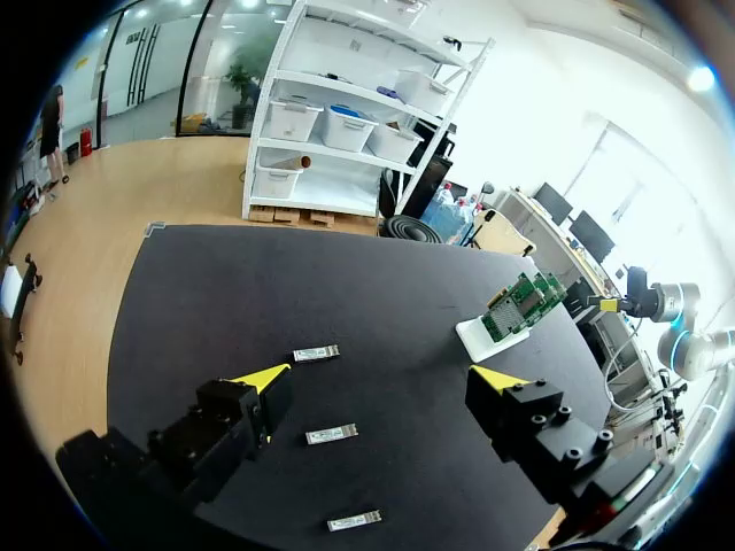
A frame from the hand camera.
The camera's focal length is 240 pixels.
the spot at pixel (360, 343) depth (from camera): 31.6 centimeters
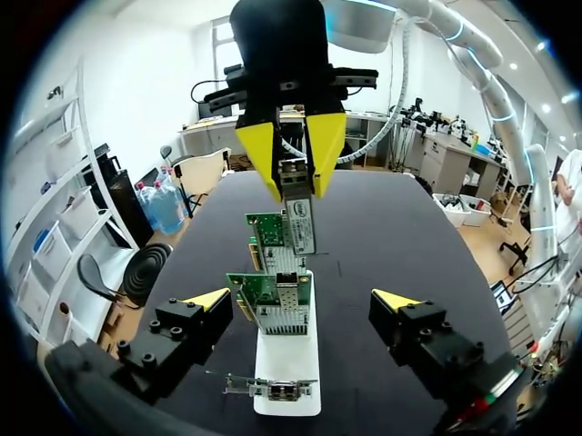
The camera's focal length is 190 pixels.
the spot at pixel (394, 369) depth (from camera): 17.5 centimeters
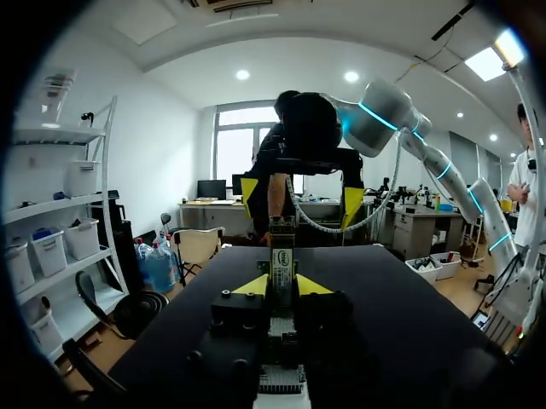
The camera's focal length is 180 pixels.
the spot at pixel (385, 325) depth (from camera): 25.5 centimeters
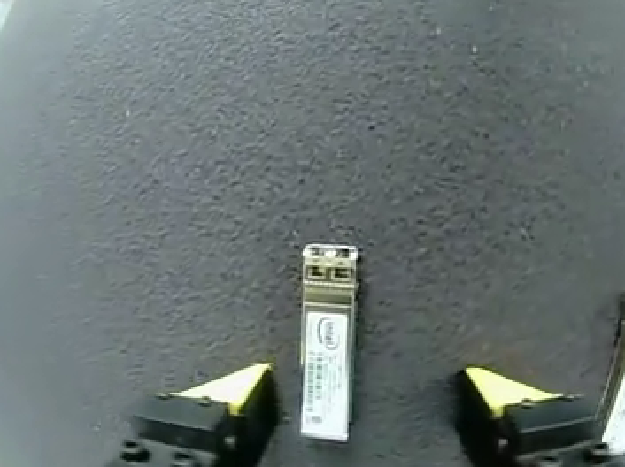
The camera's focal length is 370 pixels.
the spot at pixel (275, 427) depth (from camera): 10.4 centimeters
